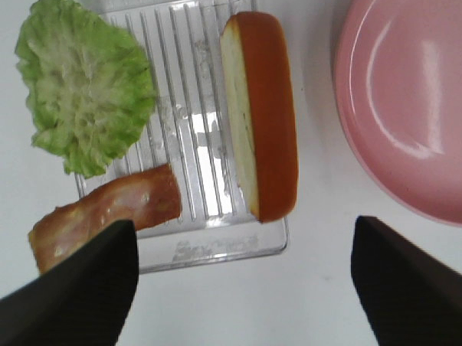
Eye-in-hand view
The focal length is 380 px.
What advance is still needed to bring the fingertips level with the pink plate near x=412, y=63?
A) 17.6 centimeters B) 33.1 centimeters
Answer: A) 17.6 centimeters
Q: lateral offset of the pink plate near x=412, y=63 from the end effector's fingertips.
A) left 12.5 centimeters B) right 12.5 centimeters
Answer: B) right 12.5 centimeters
